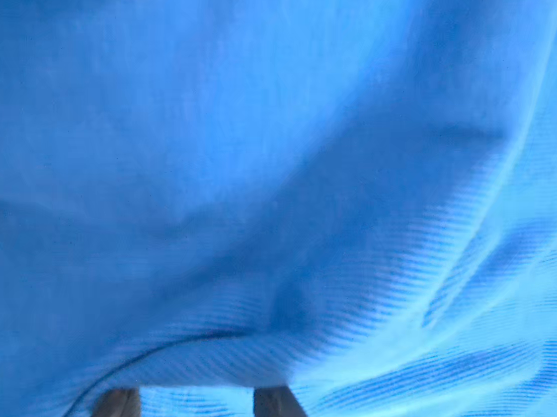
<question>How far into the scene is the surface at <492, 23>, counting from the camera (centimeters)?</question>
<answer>9 cm</answer>
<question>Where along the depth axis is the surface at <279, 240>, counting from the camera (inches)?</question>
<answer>4 in</answer>
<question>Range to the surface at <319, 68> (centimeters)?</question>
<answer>8 cm</answer>
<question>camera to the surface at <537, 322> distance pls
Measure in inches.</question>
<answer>6 in</answer>
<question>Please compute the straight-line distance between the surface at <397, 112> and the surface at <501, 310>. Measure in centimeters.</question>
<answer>9 cm</answer>
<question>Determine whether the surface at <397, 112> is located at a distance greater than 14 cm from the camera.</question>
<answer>Nope</answer>
